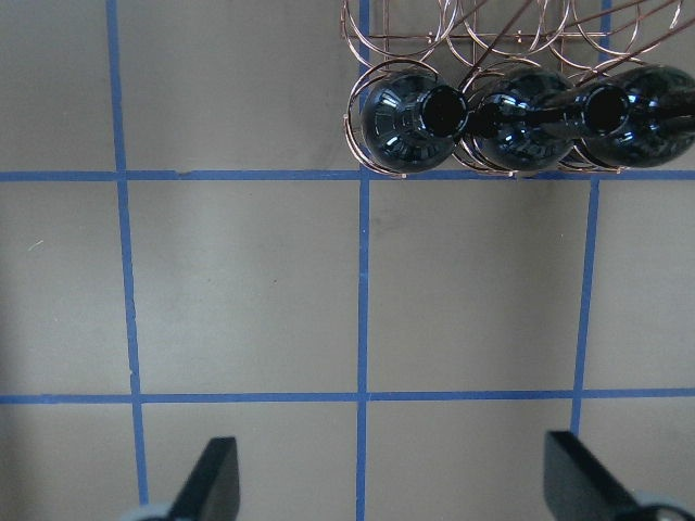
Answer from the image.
<question>Give the depth of the surface at (215, 305) relative to the camera.</question>
<answer>Around 20.9 inches</answer>
<question>Say the depth of the surface at (269, 398).</question>
<answer>Around 21.7 inches</answer>
<question>Camera distance of the surface at (498, 163)?</question>
<answer>Around 14.5 inches</answer>
<question>What distance separates the surface at (425, 314) from the surface at (484, 237)?</question>
<answer>Around 4.1 inches</answer>
<question>Now find how far the surface at (269, 398) is from the surface at (191, 33).</question>
<answer>Around 15.1 inches</answer>
